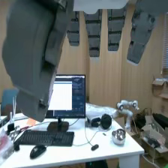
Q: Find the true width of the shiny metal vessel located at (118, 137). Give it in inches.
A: roughly 4.1 inches
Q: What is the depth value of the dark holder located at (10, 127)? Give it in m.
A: Roughly 0.937 meters.
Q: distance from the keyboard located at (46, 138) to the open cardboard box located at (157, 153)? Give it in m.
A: My estimate is 1.934 meters.
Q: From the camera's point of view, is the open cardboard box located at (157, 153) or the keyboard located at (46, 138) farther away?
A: Probably the open cardboard box.
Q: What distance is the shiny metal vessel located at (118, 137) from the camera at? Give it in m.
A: It's roughly 0.812 meters from the lens.
